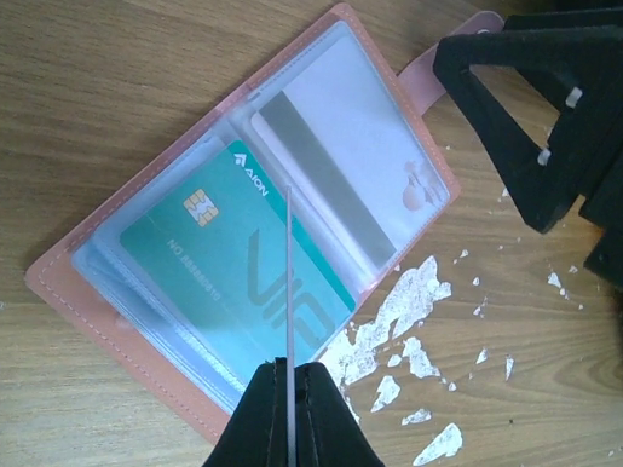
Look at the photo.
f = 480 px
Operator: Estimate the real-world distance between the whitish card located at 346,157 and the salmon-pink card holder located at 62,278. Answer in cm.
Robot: About 11.5 cm
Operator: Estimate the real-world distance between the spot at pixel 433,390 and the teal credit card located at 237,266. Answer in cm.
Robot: About 13.2 cm
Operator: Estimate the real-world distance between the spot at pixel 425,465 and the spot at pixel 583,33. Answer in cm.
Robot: About 20.6 cm
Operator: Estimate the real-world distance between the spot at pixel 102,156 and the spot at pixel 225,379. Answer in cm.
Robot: About 9.1 cm
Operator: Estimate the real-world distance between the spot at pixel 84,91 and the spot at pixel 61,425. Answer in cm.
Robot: About 11.0 cm
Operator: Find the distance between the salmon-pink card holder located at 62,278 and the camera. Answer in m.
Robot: About 0.150 m
